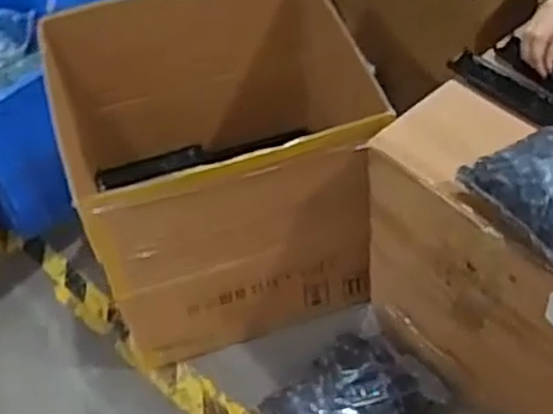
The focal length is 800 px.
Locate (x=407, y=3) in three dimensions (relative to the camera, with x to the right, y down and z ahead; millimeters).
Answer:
(281, -436, 1706)

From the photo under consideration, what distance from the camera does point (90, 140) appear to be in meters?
1.823

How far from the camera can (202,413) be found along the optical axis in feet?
5.273

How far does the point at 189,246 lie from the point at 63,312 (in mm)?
450

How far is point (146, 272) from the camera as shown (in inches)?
58.92

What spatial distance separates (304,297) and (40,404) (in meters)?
0.569

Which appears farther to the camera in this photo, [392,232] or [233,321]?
[233,321]

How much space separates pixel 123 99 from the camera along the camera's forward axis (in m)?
1.807

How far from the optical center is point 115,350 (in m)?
1.710

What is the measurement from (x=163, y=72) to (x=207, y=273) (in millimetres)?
523

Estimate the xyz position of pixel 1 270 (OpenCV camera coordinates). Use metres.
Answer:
(-0.623, 0.145, 1.873)

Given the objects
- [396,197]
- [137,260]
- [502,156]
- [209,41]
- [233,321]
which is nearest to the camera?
[502,156]

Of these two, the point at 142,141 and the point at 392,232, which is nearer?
the point at 392,232

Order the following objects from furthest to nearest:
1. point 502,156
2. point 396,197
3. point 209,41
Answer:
point 209,41 > point 396,197 > point 502,156

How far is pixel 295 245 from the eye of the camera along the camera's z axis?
1548 mm

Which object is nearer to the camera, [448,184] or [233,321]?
[448,184]

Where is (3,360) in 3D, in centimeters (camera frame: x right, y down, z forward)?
(-58.2, 32.9, 175.3)

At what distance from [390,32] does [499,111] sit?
52.9cm

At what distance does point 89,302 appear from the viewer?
181.0 centimetres

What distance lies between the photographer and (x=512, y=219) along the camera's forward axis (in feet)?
3.682

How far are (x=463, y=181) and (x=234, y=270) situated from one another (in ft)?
1.775

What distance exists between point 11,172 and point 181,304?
533 mm

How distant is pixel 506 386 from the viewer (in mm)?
1395
